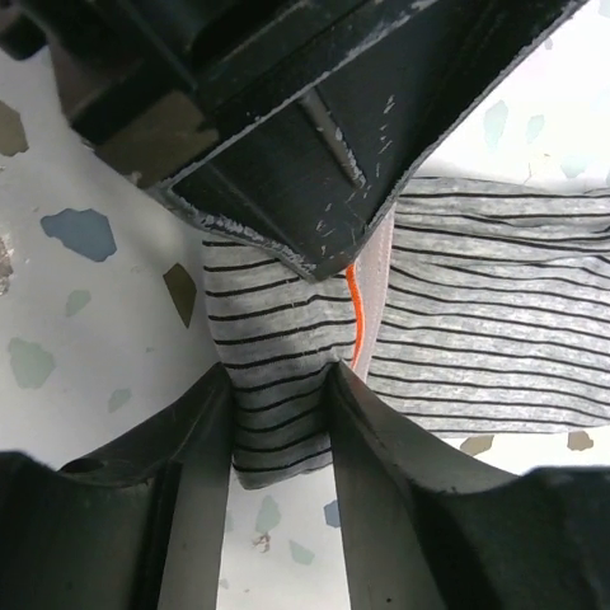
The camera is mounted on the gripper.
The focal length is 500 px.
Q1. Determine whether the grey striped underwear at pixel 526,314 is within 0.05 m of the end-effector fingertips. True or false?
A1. false

